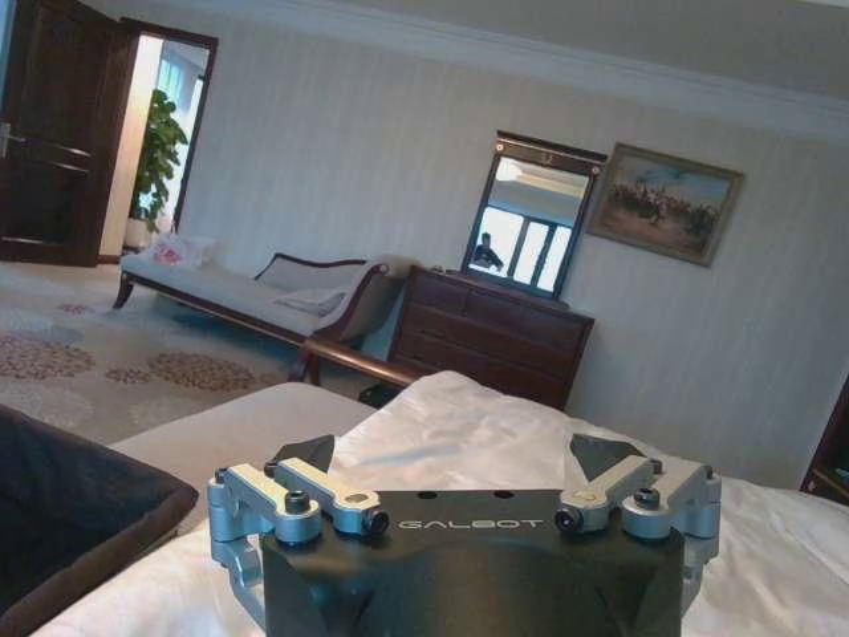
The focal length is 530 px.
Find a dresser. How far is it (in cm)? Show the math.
Pixel: (518, 341)
Opposite edges: (401, 312), (579, 360)
Size in the image = √((579 − 401)² + (360 − 312)²) = 184 px
Actual size ≈ 148.9 cm
Depth = focal length × actual size ÷ size in the image = 530 × 148.9 ÷ 184 = 428.9 cm
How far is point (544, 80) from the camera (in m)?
4.590
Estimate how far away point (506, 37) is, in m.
4.594
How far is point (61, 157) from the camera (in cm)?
515.6
